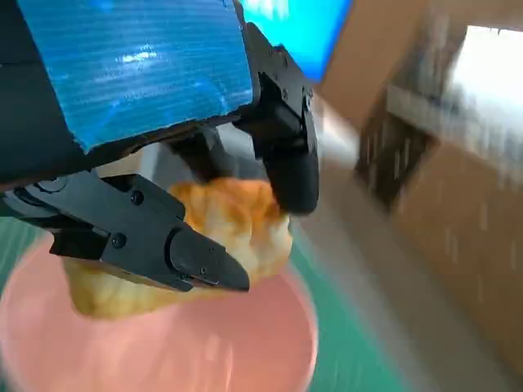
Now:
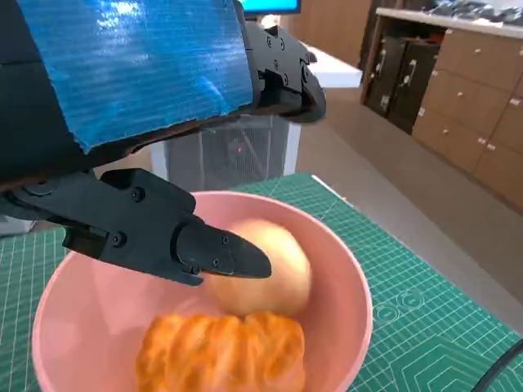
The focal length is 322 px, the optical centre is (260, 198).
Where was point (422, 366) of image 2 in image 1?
out of view
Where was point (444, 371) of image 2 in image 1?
out of view
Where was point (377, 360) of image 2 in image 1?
out of view
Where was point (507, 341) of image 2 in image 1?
out of view
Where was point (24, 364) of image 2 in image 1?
out of view
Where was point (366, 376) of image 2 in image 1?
out of view
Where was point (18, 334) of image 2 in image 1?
out of view
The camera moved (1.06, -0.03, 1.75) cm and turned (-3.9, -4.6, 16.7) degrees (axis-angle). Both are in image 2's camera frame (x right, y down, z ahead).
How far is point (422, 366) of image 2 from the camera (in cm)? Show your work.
Match in image 1: out of view, so can't triangulate
Estimated depth ≈ 26.2 cm
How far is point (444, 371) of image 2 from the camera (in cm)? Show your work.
Match in image 1: out of view, so can't triangulate
Estimated depth ≈ 26.0 cm
